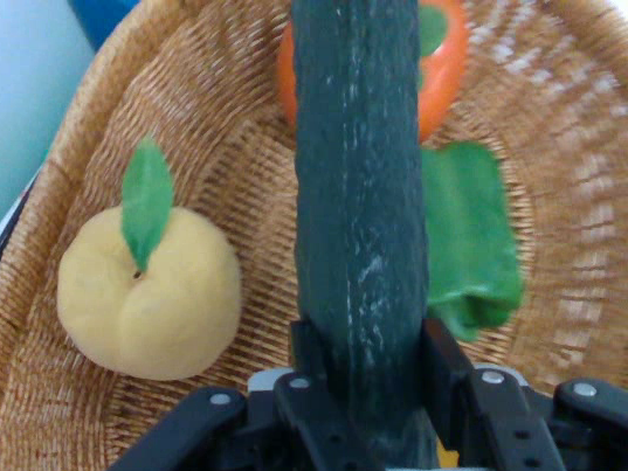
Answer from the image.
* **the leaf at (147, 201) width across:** 2.0 cm
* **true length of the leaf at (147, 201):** 5.4 cm
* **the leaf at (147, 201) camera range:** 29.2 cm
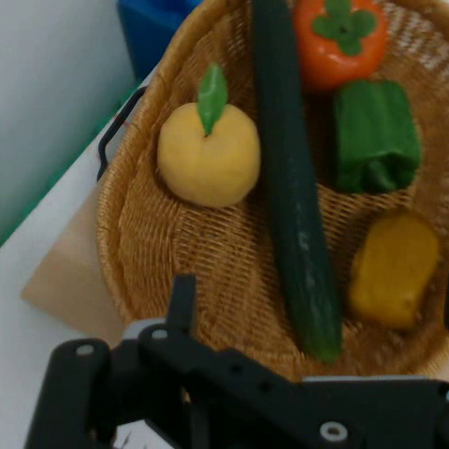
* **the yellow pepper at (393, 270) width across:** 5.1 cm
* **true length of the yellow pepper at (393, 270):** 8.4 cm
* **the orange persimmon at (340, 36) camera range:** 45.0 cm
